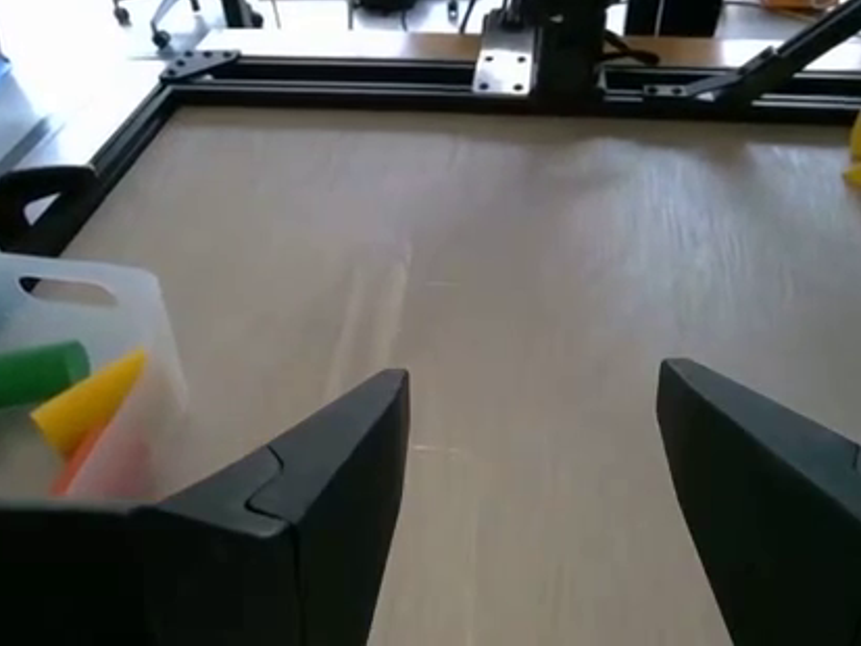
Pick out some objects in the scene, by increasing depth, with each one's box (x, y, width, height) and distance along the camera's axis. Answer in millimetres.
- red block: [50, 425, 102, 75], 319 mm
- yellow block: [31, 348, 115, 110], 333 mm

